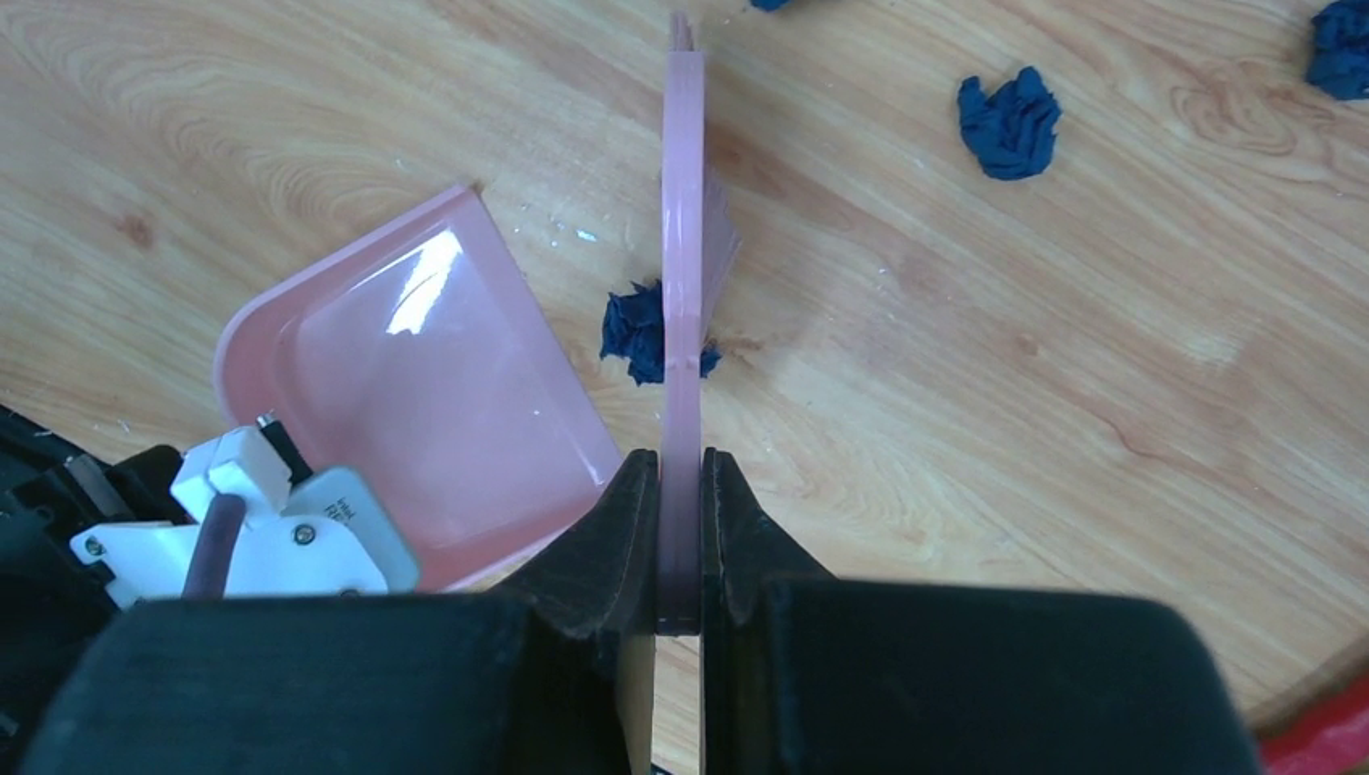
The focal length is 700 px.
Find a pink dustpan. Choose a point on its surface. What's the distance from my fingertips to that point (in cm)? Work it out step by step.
Where the fingertips would meet: pixel (649, 467), depth ≈ 14.9 cm
Pink dustpan: pixel (396, 354), depth ≈ 29.8 cm
Ahead = object depth - fingertip depth = 29.8 - 14.9 = 14.9 cm
Right of the fingertips ≈ -11.5 cm
Down from the fingertips ≈ -3.1 cm
Straight-line distance = √(ahead² + right² + down²) = √(14.9² + (-11.5)² + (-3.1)²) = 19.1 cm
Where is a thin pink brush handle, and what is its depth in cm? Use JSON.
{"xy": [682, 129], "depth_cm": 13.8}
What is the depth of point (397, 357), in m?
0.298
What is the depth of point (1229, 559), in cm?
28.0
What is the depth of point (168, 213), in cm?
29.3
